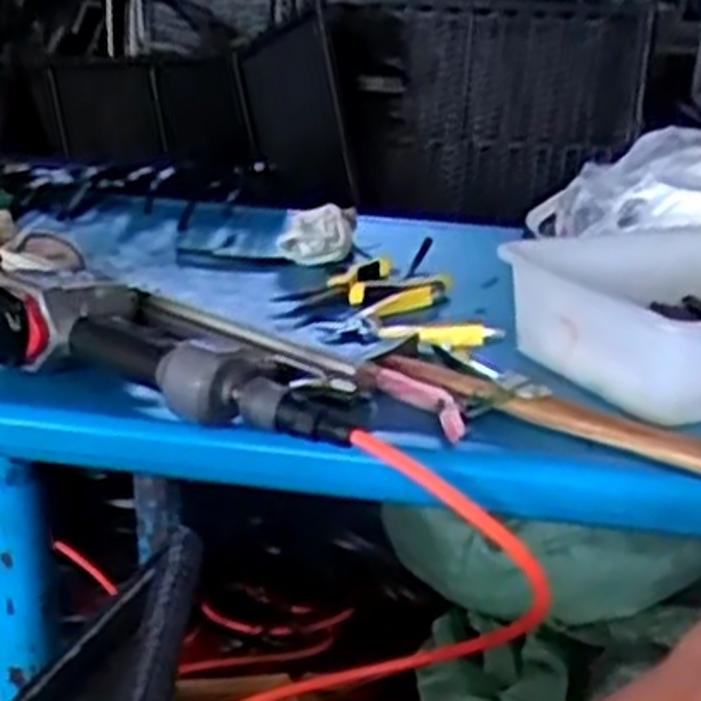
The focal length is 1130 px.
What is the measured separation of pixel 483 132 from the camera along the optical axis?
264.8 cm

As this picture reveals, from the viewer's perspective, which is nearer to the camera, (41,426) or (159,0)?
(41,426)

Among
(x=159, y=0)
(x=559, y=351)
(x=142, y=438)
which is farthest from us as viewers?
(x=159, y=0)

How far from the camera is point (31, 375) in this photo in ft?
2.484

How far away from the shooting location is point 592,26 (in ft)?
9.166

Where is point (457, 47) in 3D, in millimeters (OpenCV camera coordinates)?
(223, -649, 2569)

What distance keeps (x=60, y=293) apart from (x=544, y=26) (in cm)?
213.2

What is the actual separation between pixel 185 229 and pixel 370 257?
20.5cm

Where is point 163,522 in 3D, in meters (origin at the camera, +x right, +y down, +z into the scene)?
(-0.216, 0.198, 1.275)

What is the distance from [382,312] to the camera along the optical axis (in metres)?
0.949

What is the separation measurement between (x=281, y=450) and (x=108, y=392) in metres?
0.131

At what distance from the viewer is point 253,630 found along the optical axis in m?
1.308

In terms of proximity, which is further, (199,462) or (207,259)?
(207,259)

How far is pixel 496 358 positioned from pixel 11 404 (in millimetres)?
355

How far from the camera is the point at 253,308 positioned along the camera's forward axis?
94.2 centimetres

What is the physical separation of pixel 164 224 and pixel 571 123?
1.769 meters

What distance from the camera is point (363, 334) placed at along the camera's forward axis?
88.5cm

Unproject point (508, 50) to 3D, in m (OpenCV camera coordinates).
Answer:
(0.340, -0.653, 2.626)

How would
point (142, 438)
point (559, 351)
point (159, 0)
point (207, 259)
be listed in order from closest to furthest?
point (142, 438) < point (559, 351) < point (207, 259) < point (159, 0)

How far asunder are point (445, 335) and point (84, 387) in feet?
0.930

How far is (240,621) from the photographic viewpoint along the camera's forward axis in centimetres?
131.1

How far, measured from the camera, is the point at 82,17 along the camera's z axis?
7.381 feet
